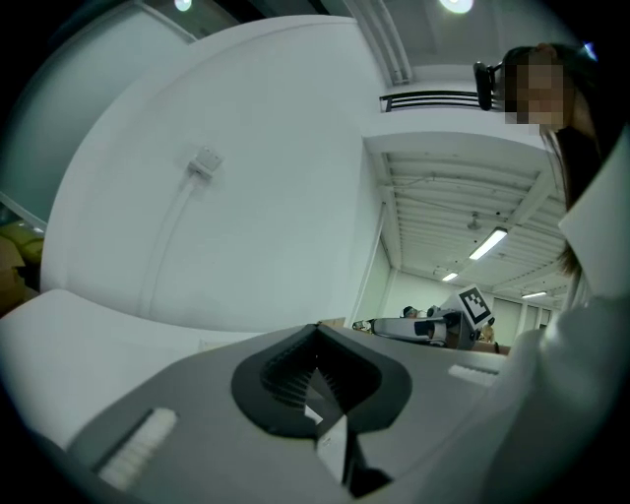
- what depth is point <394, 141> at
- 111 centimeters.
- What is the Euclidean distance between point <206, 246> and point <179, 273>?
- 12 centimeters.
- depth from camera for point <179, 273>
- 37 centimeters.
- Depth estimate for point <206, 246>, please.
- 43 centimeters.
- How far would I have to move to get from point <382, 173> to point <366, 305> in a straight line?
- 303 centimeters.
